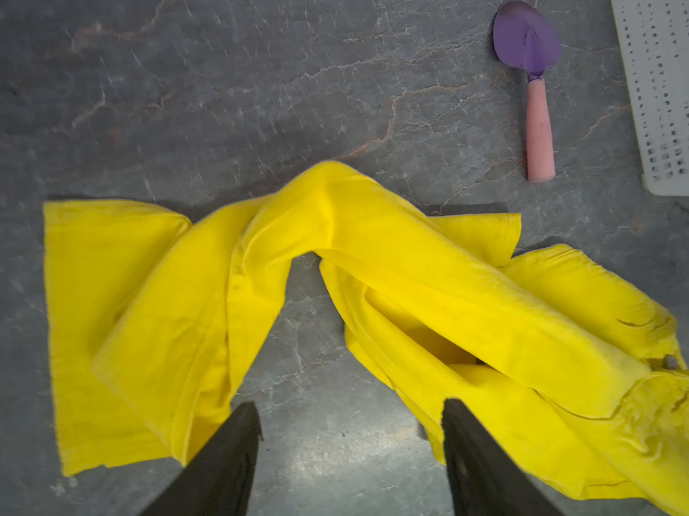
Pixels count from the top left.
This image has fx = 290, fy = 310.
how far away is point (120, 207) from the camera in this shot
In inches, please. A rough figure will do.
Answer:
~10in
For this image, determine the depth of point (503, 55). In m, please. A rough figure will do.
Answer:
~0.33m
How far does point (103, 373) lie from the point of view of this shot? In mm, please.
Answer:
~216mm
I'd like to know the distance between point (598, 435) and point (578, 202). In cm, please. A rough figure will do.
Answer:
~24cm
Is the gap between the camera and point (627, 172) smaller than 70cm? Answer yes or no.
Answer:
yes
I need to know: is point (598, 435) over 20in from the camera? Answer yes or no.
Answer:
no
